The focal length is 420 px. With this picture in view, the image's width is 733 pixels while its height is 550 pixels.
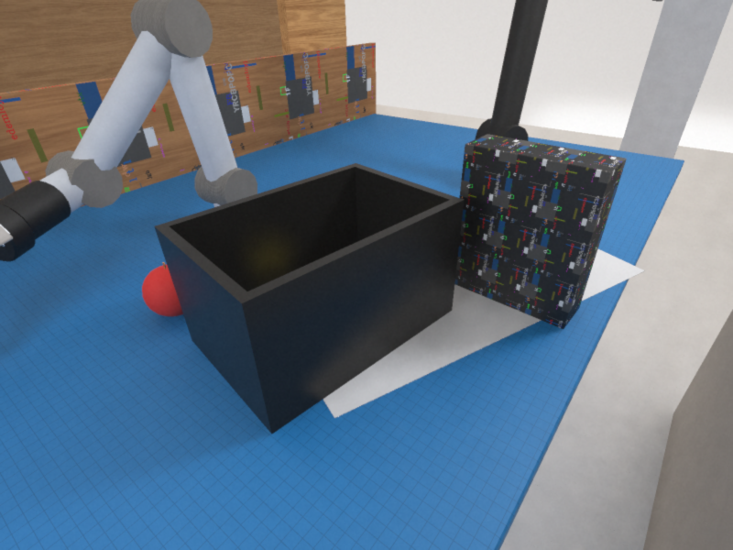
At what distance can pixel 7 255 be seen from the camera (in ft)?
1.860

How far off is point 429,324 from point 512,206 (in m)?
0.189

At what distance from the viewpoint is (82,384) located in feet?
1.654

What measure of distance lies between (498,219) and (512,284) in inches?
3.78

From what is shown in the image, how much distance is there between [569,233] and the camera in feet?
1.651

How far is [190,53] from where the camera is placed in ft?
2.024

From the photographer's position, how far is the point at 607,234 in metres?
0.787

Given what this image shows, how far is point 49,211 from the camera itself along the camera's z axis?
60.1 cm

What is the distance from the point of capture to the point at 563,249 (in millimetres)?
517

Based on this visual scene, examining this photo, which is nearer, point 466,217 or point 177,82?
point 466,217

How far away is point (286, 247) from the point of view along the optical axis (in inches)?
23.44

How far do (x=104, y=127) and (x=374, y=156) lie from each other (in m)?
0.720

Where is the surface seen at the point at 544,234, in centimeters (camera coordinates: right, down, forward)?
(22.2, -5.1, 52.5)

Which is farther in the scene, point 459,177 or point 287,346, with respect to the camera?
point 459,177

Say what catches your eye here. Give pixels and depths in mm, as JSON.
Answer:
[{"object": "box", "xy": [532, 223], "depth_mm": 529}]

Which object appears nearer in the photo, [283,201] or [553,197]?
[553,197]

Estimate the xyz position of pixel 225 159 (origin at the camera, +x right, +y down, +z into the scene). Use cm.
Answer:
(-24.6, -20.1, 73.7)

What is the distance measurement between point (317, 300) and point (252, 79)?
1.015 m
